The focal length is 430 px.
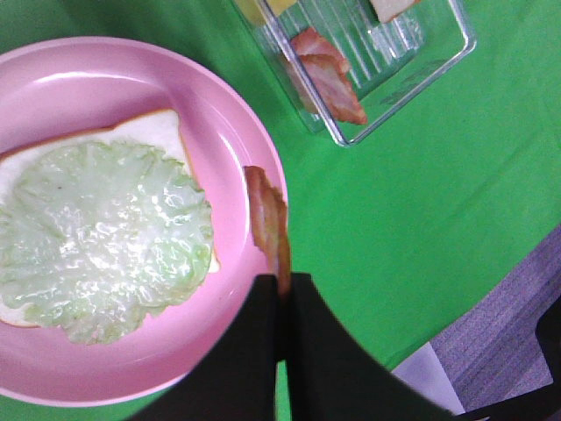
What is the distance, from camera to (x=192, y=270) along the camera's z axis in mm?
270

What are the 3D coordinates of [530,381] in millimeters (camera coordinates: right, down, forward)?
(907, 684, 1571)

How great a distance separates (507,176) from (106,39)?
36.5 cm

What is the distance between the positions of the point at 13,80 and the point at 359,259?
26.5cm

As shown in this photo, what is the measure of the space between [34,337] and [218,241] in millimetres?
119

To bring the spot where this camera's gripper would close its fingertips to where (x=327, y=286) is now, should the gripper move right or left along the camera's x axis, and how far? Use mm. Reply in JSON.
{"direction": "right", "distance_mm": 39}

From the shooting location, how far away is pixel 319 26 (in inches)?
12.42

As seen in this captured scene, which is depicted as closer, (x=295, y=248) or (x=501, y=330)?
(x=295, y=248)

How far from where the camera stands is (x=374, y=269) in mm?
361

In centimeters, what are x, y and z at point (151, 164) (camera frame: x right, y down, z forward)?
(-7.4, -1.6, 25.1)

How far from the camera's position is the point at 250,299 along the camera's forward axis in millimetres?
100

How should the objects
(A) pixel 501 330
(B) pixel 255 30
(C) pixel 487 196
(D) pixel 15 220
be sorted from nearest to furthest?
1. (D) pixel 15 220
2. (B) pixel 255 30
3. (C) pixel 487 196
4. (A) pixel 501 330

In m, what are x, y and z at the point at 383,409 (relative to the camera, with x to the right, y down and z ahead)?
(0.014, 0.030, 0.060)

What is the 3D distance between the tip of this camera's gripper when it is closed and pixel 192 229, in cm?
15.4

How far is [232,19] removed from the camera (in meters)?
0.289

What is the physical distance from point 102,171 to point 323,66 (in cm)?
13.4

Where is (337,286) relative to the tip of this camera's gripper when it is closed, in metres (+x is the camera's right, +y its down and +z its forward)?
(0.047, 0.044, 0.225)

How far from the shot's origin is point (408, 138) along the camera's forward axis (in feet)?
1.181

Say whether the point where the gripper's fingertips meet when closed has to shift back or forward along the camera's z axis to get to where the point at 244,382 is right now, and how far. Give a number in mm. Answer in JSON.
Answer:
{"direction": "back", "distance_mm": 52}

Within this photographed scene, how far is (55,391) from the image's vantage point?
24.3 cm

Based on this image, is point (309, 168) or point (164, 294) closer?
point (164, 294)

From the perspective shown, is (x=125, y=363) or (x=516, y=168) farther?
(x=516, y=168)

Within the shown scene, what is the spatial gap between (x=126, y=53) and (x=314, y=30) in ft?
0.450

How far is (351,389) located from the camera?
0.066m

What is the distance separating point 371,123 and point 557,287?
5.358ft

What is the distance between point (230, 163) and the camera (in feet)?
0.951

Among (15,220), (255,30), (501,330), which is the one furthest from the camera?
(501,330)
